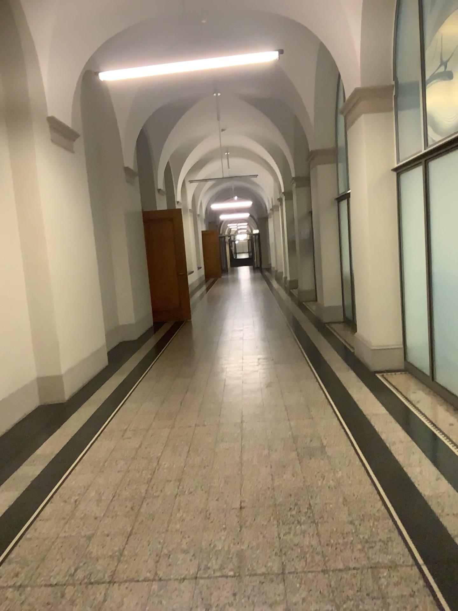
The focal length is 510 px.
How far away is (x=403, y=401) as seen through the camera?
181 inches

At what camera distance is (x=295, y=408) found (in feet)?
15.2

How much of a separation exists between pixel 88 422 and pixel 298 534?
103 inches

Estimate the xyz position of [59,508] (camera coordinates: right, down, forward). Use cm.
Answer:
(-103, 124, 308)

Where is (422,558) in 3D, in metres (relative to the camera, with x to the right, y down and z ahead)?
(0.89, 1.18, 2.37)

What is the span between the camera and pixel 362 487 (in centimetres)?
306

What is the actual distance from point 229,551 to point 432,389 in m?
3.06

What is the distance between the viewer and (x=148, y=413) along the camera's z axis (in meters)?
4.76

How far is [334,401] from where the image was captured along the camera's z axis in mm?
4746

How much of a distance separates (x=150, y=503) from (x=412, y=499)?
5.01 ft

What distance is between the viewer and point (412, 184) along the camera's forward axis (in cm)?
486

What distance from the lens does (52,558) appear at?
257cm

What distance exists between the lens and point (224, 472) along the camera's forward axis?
3.43 metres

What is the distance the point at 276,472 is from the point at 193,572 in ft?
3.60

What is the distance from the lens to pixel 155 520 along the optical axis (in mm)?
2873

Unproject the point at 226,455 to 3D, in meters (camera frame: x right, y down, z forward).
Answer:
(-0.02, 1.11, 3.70)
